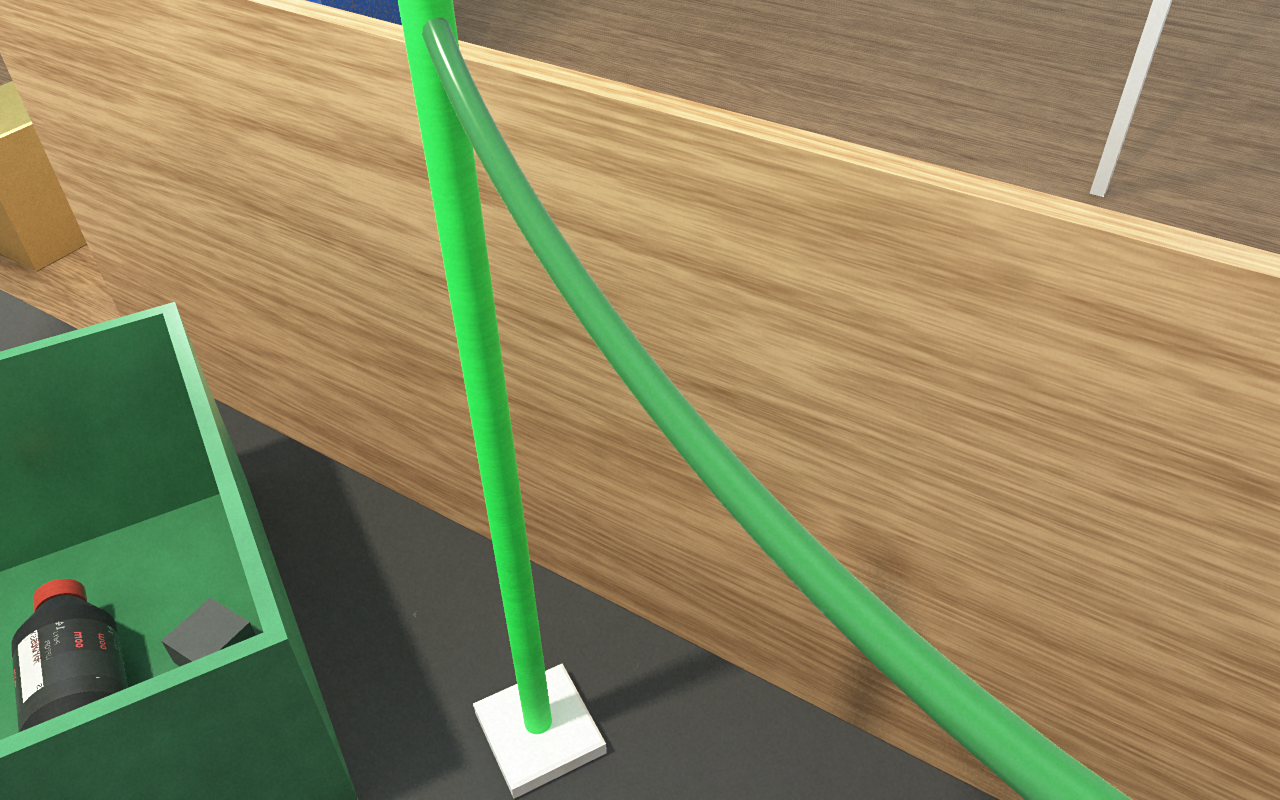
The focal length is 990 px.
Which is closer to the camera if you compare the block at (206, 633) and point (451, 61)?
point (451, 61)
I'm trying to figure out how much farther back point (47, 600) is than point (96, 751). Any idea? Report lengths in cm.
18.9
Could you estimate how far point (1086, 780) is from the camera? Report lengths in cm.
14.0
